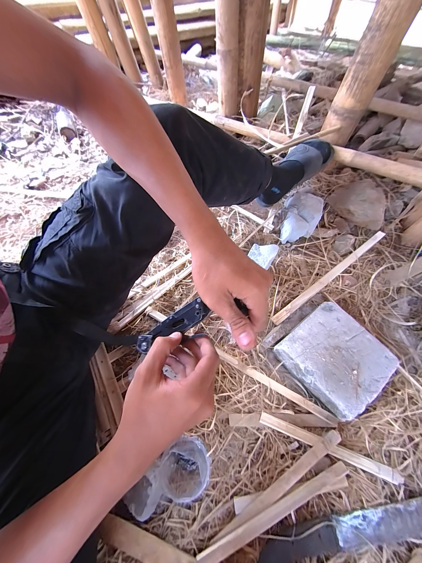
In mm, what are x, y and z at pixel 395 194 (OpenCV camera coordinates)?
(833, -394, 875)

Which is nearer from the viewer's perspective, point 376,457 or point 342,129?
point 376,457

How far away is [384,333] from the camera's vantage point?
57.9 centimetres

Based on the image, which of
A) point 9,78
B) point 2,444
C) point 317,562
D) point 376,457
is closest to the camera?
point 9,78

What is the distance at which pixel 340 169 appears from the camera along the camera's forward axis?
0.90 meters

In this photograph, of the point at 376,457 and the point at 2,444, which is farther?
the point at 376,457

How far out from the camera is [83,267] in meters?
0.33

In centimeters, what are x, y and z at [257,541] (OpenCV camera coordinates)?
(7.9, 44.4, 33.2)

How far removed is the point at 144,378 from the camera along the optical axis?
0.20 m

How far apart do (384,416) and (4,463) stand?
67.2cm

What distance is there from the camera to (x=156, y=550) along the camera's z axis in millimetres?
315

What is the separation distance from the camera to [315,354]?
0.45m

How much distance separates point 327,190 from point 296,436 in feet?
2.77

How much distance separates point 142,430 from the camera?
18.6 centimetres

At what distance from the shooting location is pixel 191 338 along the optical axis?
0.25 metres

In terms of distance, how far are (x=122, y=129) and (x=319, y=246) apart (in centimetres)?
68.0

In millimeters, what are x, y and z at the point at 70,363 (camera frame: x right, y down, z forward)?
(-243, 142, 336)

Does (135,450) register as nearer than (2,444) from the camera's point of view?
Yes

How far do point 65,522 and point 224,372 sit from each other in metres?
0.35

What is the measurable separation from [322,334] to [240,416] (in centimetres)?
26.9

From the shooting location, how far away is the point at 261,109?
1.02m

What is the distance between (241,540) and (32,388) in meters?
0.42

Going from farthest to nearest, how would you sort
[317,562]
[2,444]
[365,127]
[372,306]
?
[365,127] > [372,306] > [317,562] > [2,444]
